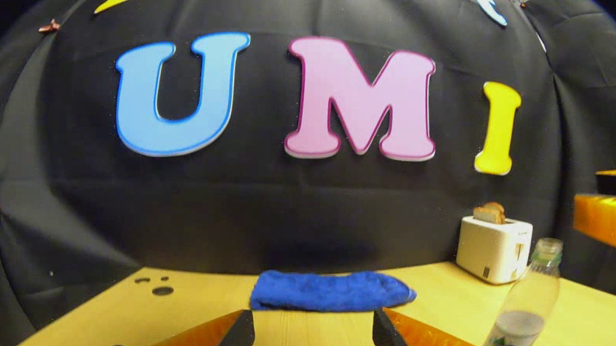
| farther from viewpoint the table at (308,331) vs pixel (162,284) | Pixel (162,284) |
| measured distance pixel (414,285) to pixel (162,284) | 61 cm |
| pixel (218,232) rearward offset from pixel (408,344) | 43 cm |
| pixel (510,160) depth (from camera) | 52 cm |
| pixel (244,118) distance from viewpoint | 47 cm |
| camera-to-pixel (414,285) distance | 48 cm |
